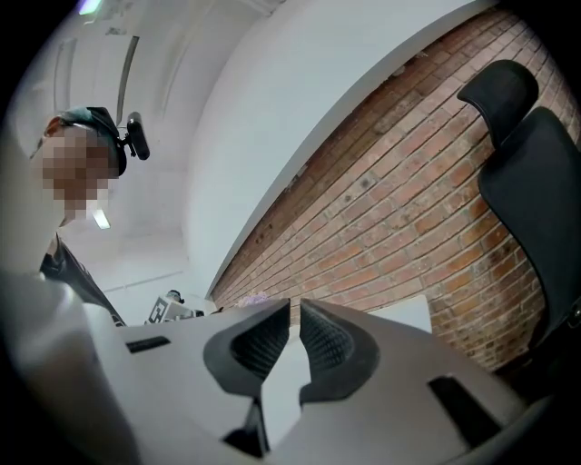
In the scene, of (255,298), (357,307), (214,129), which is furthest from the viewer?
(214,129)

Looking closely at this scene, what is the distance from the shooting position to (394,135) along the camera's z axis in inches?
13.91

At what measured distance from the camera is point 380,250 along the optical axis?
1.482 feet

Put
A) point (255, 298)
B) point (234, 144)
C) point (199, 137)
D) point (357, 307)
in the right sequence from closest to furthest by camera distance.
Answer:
point (357, 307)
point (255, 298)
point (234, 144)
point (199, 137)

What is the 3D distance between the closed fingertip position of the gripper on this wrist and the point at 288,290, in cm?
77.4

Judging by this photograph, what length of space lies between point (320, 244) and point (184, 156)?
225.5 cm

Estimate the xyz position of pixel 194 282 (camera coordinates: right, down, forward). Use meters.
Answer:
(-2.073, 1.099, 2.474)

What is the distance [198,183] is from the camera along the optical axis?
1315 mm

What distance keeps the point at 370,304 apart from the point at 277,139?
0.799 m

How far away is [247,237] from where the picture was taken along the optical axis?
3.368 ft

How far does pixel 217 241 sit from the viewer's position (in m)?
1.099

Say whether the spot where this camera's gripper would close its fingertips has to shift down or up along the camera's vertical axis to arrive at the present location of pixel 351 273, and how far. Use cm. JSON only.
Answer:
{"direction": "down", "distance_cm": 12.6}

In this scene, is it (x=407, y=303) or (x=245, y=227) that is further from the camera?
(x=245, y=227)

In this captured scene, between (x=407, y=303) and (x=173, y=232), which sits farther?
(x=173, y=232)

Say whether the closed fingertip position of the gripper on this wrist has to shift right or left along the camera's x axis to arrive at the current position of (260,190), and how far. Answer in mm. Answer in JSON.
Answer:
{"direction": "left", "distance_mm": 138}

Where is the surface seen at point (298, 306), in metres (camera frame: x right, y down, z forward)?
(0.038, 0.460, 0.779)

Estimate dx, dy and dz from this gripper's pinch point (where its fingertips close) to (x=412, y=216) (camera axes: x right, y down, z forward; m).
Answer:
(0.406, -0.102, 0.261)

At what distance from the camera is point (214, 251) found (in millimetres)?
1189

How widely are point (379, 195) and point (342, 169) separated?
17.5 centimetres

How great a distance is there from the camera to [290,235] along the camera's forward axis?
74.0 centimetres

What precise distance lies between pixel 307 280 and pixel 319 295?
0.101 m

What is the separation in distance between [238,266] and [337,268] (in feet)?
3.163

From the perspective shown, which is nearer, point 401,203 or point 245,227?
point 401,203

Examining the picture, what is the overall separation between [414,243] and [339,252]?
0.290 meters

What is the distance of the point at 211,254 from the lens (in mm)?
1298

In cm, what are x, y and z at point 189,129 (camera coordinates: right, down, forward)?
(-133.5, -132.7, 129.0)

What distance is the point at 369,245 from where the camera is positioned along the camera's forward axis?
477 millimetres
